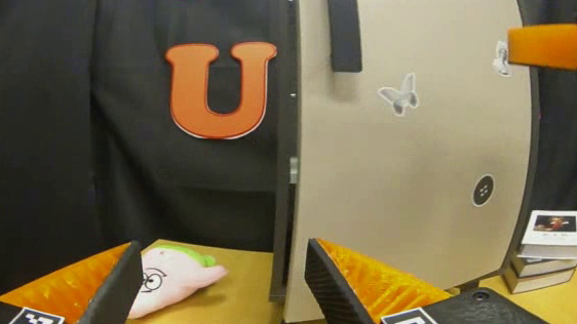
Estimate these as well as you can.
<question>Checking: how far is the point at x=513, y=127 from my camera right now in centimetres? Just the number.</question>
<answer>39.1</answer>
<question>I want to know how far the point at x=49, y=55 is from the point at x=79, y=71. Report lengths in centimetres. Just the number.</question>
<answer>10.9</answer>
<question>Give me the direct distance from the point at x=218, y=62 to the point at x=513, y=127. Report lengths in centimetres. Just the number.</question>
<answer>71.6</answer>
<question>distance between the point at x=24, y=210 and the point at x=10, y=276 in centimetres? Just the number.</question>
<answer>24.6</answer>
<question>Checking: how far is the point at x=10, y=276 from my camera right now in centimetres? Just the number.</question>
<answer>63.5</answer>
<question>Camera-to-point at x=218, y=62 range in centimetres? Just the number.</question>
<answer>81.8</answer>
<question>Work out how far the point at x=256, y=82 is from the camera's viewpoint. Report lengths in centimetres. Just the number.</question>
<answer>81.2</answer>
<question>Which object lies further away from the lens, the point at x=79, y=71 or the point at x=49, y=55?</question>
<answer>point at x=79, y=71</answer>
